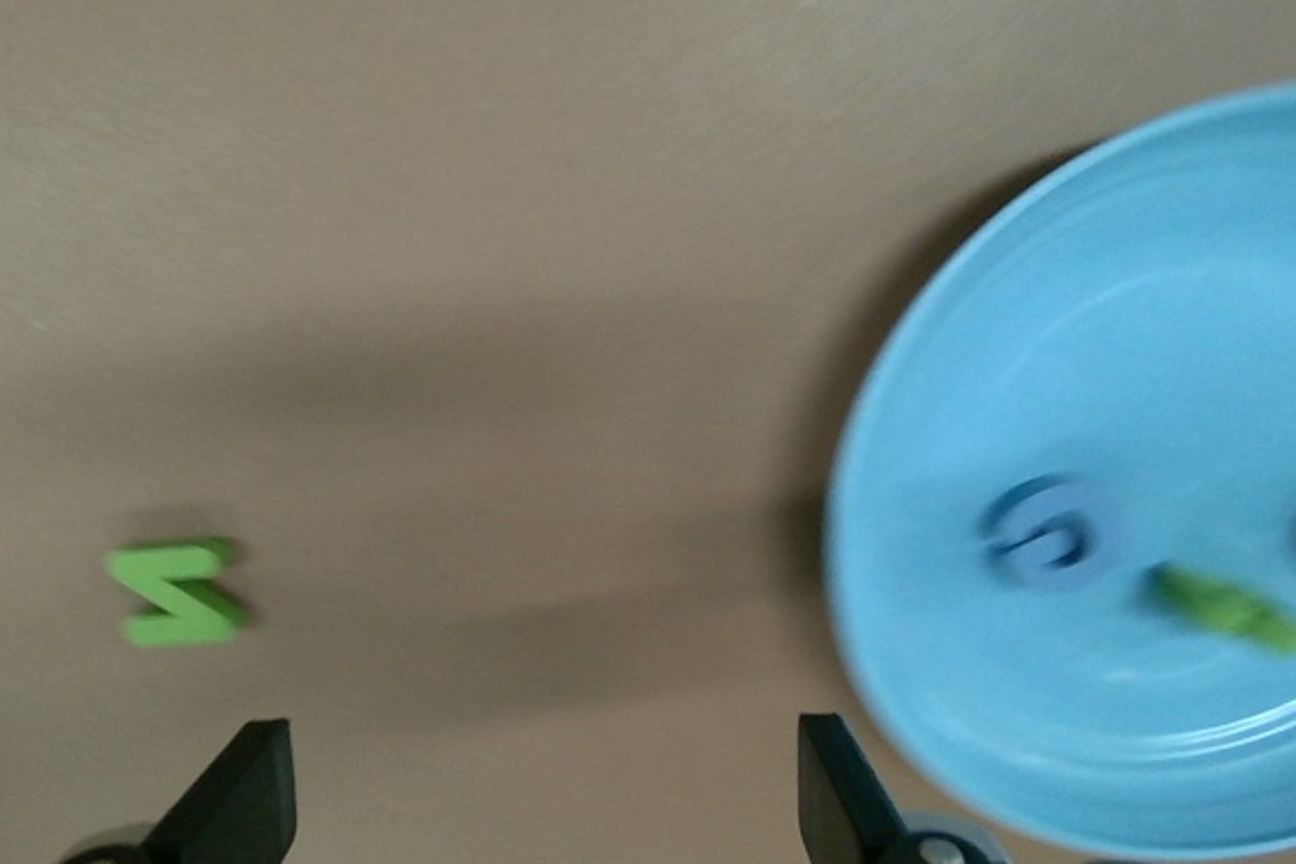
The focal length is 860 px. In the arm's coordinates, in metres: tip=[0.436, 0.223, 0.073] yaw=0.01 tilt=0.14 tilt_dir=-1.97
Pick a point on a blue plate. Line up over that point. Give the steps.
Blue plate: pixel (1111, 339)
Going straight down, the gripper lands at: (576, 562)
Offset right in the image ~ 0.140 m
Offset up in the image ~ 0.064 m
Image right, in the arm's axes = (cos(yaw), sin(yaw)) = (cos(0.01), sin(0.01)) = (1.000, 0.010)
Image up, in the arm's axes = (-sin(yaw), cos(yaw)) = (-0.010, 1.000)
Move = offset right * image right + offset up * image up = 0.140 * (1.000, 0.010) + 0.064 * (-0.010, 1.000) = (0.139, 0.065) m
Goal = tip + move = (0.436, 0.223) + (0.139, 0.065) = (0.575, 0.288) m
Length of the move = sqrt(0.139**2 + 0.065**2) = 0.153 m
Already lined up (within 0.02 m)? 0.153 >= 0.02, so no
